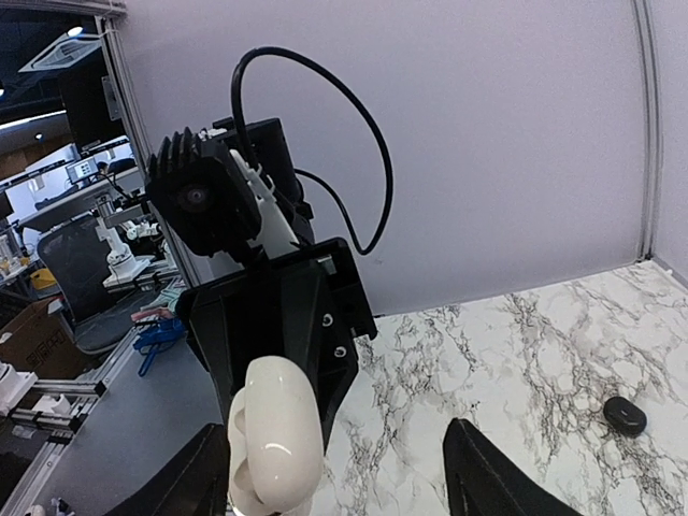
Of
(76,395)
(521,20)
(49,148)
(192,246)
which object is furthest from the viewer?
(49,148)

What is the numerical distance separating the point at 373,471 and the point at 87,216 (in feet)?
7.747

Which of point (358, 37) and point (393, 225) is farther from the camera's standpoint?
point (393, 225)

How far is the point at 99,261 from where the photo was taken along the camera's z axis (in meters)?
2.002

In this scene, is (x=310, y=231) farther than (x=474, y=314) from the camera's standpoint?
No

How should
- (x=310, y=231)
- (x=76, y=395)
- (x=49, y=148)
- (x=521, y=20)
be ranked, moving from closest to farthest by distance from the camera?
(x=310, y=231)
(x=521, y=20)
(x=76, y=395)
(x=49, y=148)

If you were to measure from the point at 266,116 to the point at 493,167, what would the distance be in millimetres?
421

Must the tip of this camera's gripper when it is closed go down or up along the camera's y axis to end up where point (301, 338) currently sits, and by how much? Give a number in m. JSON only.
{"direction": "up", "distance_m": 0.018}

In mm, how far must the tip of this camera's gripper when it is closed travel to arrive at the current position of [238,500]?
38

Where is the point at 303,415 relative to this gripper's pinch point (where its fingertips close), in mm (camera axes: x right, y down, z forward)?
(-10, -6, 6)

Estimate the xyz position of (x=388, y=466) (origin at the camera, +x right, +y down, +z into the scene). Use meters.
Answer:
(0.067, 0.260, 0.405)

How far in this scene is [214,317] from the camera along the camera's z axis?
0.170 meters

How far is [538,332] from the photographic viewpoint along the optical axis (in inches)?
21.16

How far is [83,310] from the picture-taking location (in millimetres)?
1841

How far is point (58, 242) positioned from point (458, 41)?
2319mm

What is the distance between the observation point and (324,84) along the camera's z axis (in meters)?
0.586

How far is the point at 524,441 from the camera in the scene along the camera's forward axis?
376mm

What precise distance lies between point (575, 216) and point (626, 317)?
0.240 metres

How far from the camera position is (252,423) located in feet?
0.320

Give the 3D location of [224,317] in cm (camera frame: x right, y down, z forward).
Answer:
(-5.2, 2.9, 16.9)

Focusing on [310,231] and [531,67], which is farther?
[531,67]

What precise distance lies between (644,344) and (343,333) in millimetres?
546

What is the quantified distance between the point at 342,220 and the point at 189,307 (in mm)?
522

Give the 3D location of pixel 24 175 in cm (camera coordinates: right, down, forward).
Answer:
(-308.1, -79.3, 272.2)

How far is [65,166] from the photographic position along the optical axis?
10.309ft

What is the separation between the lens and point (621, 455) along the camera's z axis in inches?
11.80

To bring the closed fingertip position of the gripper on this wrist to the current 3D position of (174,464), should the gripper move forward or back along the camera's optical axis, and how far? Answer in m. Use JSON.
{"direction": "back", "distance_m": 0.025}
